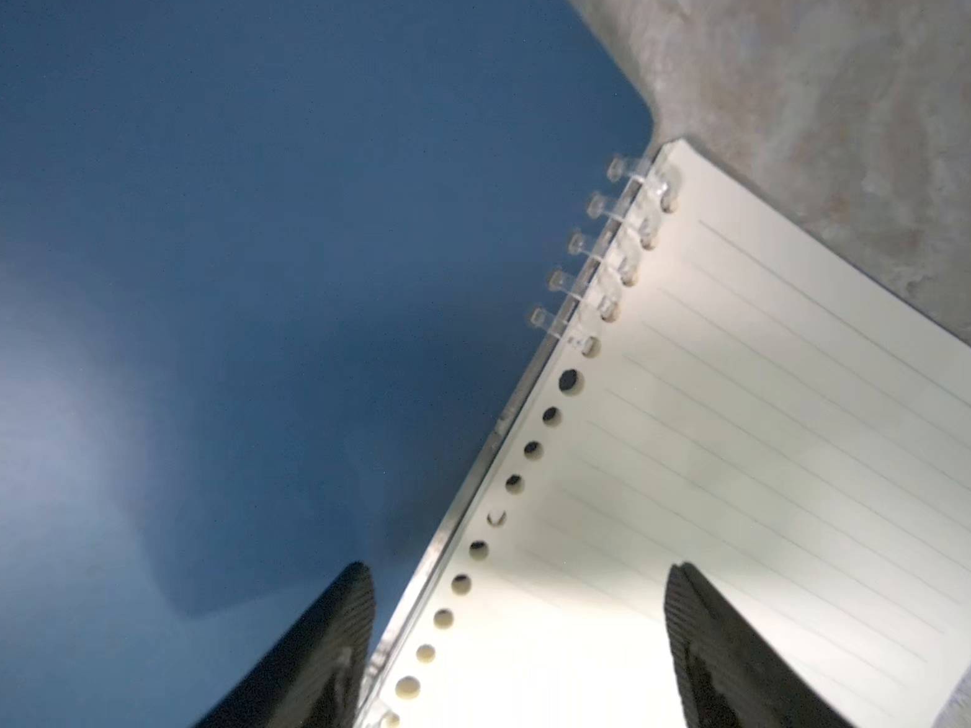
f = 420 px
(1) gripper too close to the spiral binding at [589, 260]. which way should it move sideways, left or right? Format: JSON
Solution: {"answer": "left"}
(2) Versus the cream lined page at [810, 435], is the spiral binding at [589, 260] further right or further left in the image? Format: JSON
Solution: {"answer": "left"}
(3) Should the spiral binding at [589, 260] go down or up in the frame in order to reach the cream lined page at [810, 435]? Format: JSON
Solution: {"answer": "down"}
